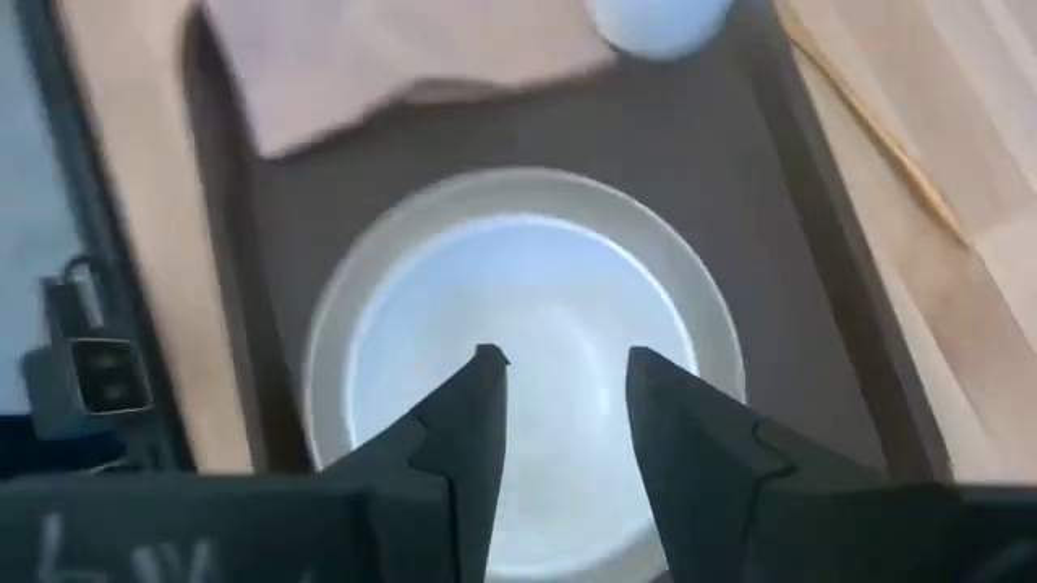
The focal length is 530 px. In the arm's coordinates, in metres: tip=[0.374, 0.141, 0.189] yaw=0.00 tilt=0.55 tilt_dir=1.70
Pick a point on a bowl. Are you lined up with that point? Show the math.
Bowl: pixel (535, 324)
Spot straight below the gripper: (563, 386)
Offset right in the picture ≈ -0.016 m
Offset up in the picture ≈ 0.034 m
Picture right, in the arm's axes = (cos(yaw), sin(yaw)) = (cos(0.00), sin(0.00)) = (1.000, 0.000)
Picture up, in the arm's axes = (-sin(yaw), cos(yaw)) = (0.000, 1.000)
Move = offset right * picture right + offset up * picture up = -0.016 * (1.000, 0.000) + 0.034 * (0.000, 1.000) = (-0.016, 0.034) m
Target = tip + move = (0.374, 0.141) + (-0.016, 0.034) = (0.358, 0.175) m
Length of the move = sqrt((-0.016)^2 + 0.034^2) = 0.038 m
Lined up (within 0.02 m)? 0.038 >= 0.02, so no
